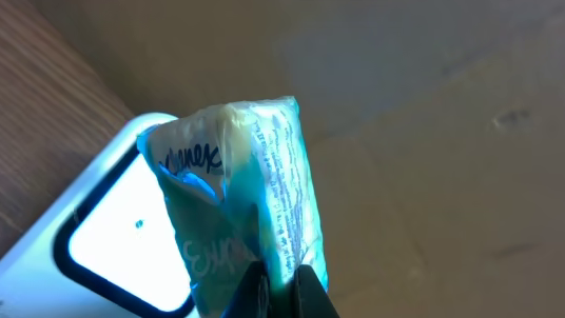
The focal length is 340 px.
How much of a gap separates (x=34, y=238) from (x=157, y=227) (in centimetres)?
5.0

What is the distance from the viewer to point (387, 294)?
32.4 cm

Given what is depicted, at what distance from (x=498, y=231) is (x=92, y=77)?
33.4 centimetres

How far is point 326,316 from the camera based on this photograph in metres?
0.06

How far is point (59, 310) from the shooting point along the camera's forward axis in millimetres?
143

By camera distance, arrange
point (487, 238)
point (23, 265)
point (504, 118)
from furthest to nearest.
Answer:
1. point (487, 238)
2. point (504, 118)
3. point (23, 265)

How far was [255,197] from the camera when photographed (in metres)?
0.09

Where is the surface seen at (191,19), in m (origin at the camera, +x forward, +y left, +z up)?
(0.247, 0.066, 0.101)

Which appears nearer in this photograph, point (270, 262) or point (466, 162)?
point (270, 262)

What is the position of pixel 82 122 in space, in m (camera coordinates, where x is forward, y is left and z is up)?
(0.245, 0.142, 0.026)

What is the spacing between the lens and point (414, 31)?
204mm

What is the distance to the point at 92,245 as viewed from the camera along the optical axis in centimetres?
15.1

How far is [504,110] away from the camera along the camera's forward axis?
0.687ft

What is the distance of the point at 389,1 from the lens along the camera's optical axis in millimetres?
200

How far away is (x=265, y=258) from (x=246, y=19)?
192 mm

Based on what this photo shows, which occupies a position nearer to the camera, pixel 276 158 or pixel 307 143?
pixel 276 158

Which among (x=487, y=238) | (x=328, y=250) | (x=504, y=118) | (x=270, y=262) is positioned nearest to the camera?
(x=270, y=262)

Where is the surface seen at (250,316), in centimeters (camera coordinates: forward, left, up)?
(6.3, 0.6, -2.9)

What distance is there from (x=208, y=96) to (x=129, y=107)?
0.223 feet

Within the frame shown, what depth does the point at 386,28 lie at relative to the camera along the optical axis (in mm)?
208

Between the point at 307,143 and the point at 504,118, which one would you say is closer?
the point at 504,118

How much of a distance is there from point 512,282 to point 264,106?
287 millimetres
